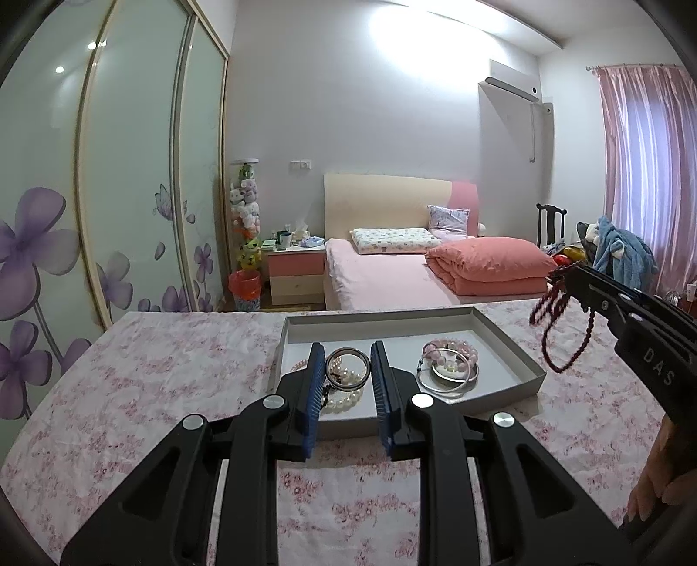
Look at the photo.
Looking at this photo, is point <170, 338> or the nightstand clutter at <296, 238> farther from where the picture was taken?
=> nightstand clutter at <296, 238>
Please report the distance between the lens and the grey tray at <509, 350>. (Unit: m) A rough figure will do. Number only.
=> 0.3
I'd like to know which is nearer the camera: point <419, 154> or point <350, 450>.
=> point <350, 450>
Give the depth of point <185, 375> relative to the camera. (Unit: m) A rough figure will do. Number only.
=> 0.3
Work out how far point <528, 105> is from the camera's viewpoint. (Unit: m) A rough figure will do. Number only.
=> 2.1
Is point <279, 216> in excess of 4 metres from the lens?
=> No.
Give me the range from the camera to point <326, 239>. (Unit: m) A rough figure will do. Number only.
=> 2.3
